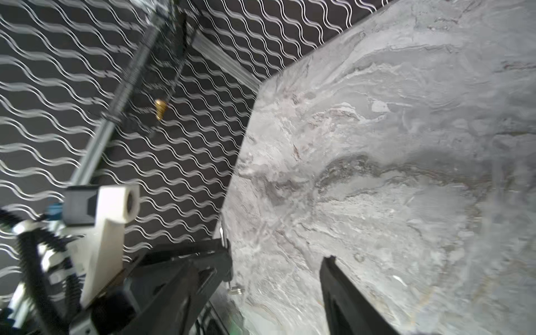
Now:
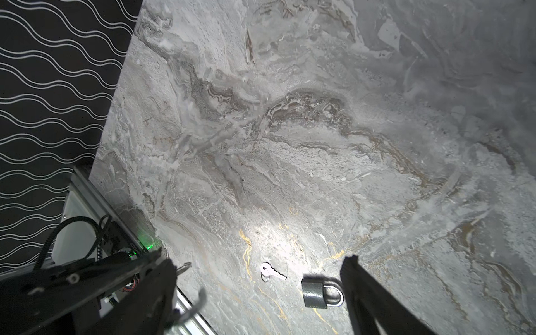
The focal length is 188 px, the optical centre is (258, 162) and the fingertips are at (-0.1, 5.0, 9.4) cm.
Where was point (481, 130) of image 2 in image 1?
[491, 125]
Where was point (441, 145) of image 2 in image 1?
[464, 150]
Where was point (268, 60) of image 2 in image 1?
[309, 153]
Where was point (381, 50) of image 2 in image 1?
[378, 116]
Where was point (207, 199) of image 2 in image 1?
[283, 272]
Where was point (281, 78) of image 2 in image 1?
[319, 159]
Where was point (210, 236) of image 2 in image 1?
[290, 312]
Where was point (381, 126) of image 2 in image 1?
[403, 158]
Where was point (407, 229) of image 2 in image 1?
[487, 239]
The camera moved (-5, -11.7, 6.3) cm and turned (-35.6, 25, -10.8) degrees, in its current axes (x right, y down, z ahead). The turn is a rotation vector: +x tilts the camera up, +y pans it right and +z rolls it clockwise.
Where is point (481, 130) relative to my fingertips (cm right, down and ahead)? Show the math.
Same point in image 1: (491, 125)
Lens distortion: small
Corrected for the turn = (491, 125) rotated by (35.6, -25, 10.8) degrees = (390, 50)
Parallax in x = 390 - 481 = -91 px
Pixels from centre = 390 - 258 = 132 px
Depth = (focal length × move right - pixels from centre × move ahead) / parallax = (188 × (-5) - 132 × 6.3) / (-91) = (-940 - 831.6) / (-91) = -1771.6 / (-91) = 19.5 cm
Right of the camera = (x - centre x) × depth / focal length = (481 - 258) × 19.5 / 188 = 23.1 cm
Down from the camera = (y - centre y) × depth / focal length = (130 - 162) × 19.5 / 188 = -3.3 cm
Offset = (right, down, depth) - fingertips = (23.1, -3.3, 19.5) - (-0.1, 5.0, 9.4) = (23.2, -8.3, 10.1) cm
Is that point where the fingertips would close? no
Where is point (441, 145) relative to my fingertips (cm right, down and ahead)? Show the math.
Same point in image 1: (464, 150)
Lens distortion: small
Corrected for the turn = (464, 150) rotated by (35.6, -25, 10.8) degrees = (363, 66)
Parallax in y = 66 - 145 = -79 px
Pixels from centre = 66 - 162 = -96 px
Depth = (focal length × move down - pixels from centre × move ahead) / parallax = (188 × (-11.7) - (-96) × 6.3) / (-79) = (-2199.6 - (-604.8)) / (-79) = -1594.8 / (-79) = 20.2 cm
Right of the camera = (x - centre x) × depth / focal length = (441 - 258) × 20.2 / 188 = 19.7 cm
Down from the camera = (y - centre y) × depth / focal length = (145 - 162) × 20.2 / 188 = -1.8 cm
Offset = (right, down, depth) - fingertips = (19.7, -1.8, 20.2) - (-0.1, 5.0, 9.4) = (19.8, -6.8, 10.8) cm
Is that point where the fingertips would close? no
